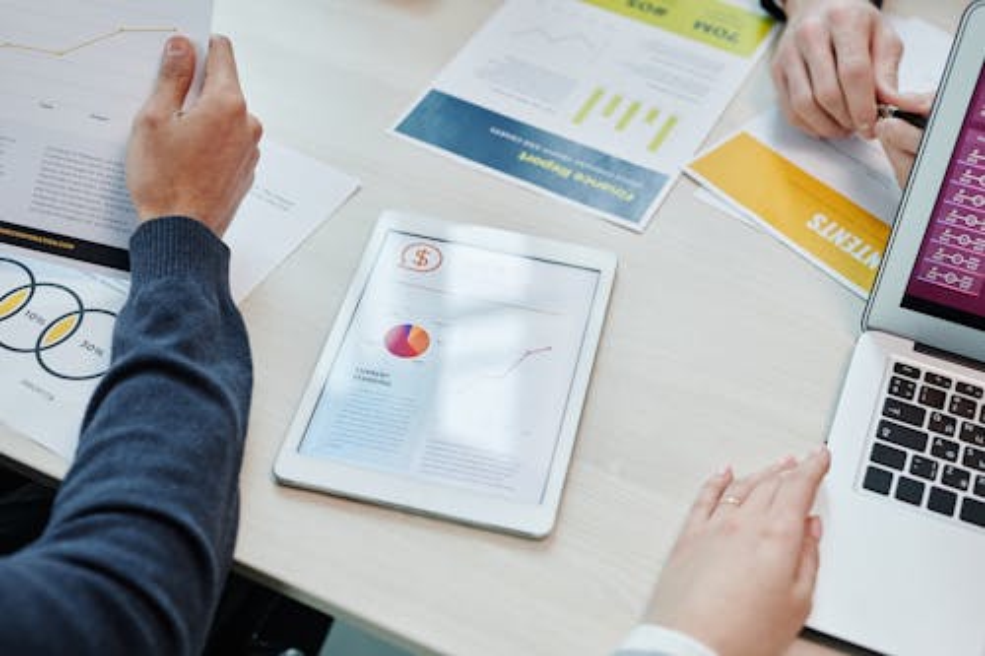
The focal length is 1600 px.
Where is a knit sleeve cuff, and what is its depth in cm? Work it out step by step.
Location: (178, 253)
Edges: (131, 247), (227, 259)
Size in pixels = √((227 - 131)² + (259 - 247)²) = 97 px
Real size ≈ 7.1 cm
Distance from the camera = focal length × real size / size in pixels = 1600 × 7.1 / 97 = 117.1 cm
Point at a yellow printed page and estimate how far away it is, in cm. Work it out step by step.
Location: (798, 209)
Edges: (714, 150), (879, 262)
Size in pixels = √((879 - 714)² + (262 - 150)²) = 199 px
Real size ≈ 16.4 cm
Distance from the camera = focal length × real size / size in pixels = 1600 × 16.4 / 199 = 131.9 cm
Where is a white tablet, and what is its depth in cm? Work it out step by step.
Location: (456, 375)
Edges: (353, 497), (566, 245)
Size in pixels = √((566 - 353)² + (497 - 245)²) = 330 px
Real size ≈ 24.4 cm
Distance from the camera = focal length × real size / size in pixels = 1600 × 24.4 / 330 = 118.3 cm
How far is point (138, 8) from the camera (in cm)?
118.6
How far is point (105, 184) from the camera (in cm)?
121.8
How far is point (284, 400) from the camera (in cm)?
117.2
